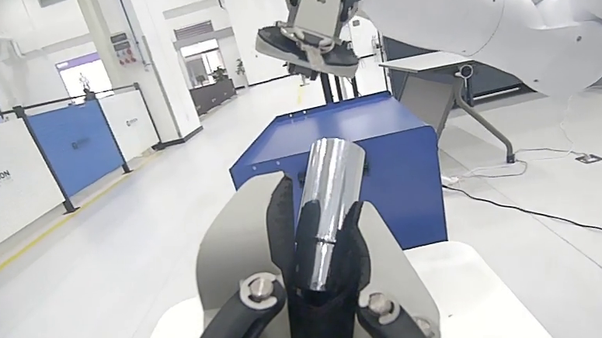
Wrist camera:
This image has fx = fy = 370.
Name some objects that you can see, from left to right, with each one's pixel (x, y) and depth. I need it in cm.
blue barrier panel: [78, 143], 439.9 cm
white barrier panel: [126, 113], 552.9 cm
blue metal box: [401, 179], 72.7 cm

